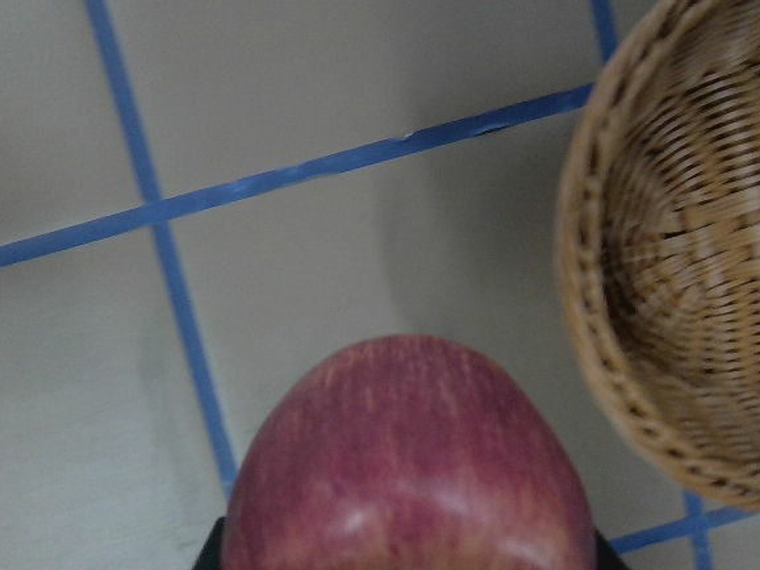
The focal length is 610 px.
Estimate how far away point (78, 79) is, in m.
0.29
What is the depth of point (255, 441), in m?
0.15
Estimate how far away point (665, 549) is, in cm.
33.7
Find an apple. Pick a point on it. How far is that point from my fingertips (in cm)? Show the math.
Where the fingertips would meet: at (396, 536), depth ≈ 16.0 cm
Apple: at (408, 499), depth ≈ 12.1 cm
Forward = object depth - fingertip depth = 12.1 - 16.0 = -3.9 cm
Right of the fingertips ≈ 0.0 cm
Down from the fingertips ≈ -2.1 cm
Distance = √(forward² + right² + down²) = √((-3.9)² + 0.0² + (-2.1)²) = 4.4 cm
